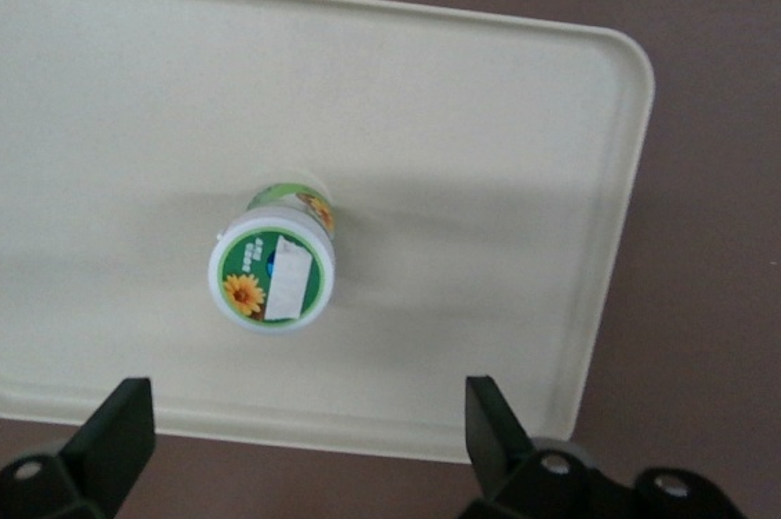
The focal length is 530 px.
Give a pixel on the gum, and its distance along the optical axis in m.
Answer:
x=274, y=275, 0.225 m
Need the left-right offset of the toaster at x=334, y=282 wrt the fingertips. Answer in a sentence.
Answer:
I don't see any toaster in this image.
